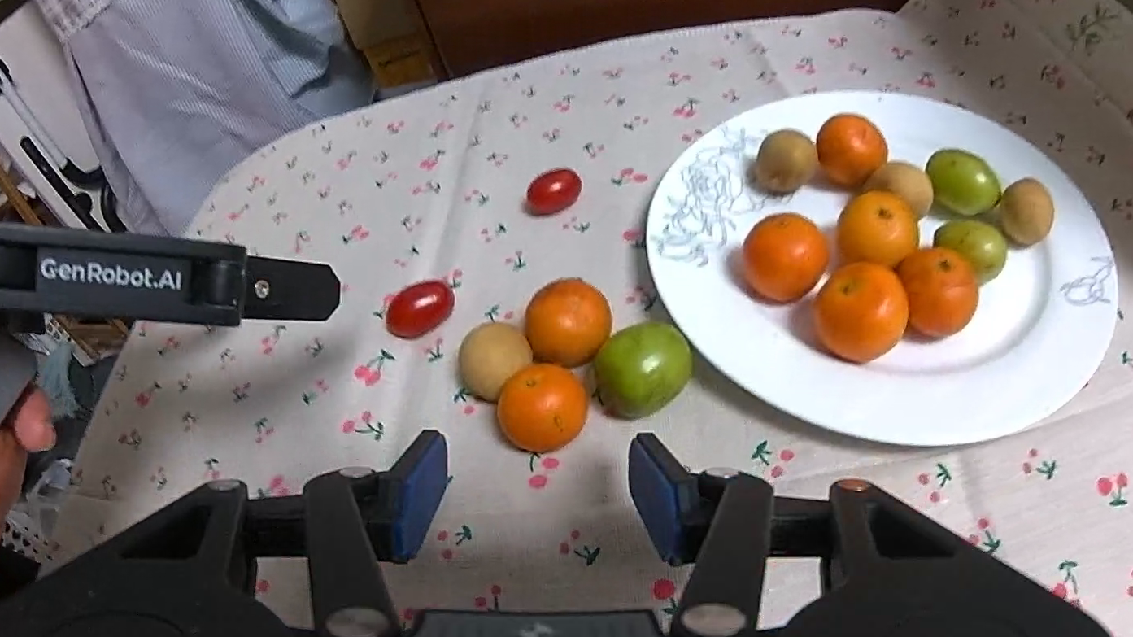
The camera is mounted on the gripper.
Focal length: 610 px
- Tapping the white plate at [1037, 338] on its left edge sends it which way, toward the centre or away from the centre of the image?
- Away from the centre.
- Which half of the photo would a careless crop have to discard to lose the part of the white plate at [1037, 338], left or right?
- Right.
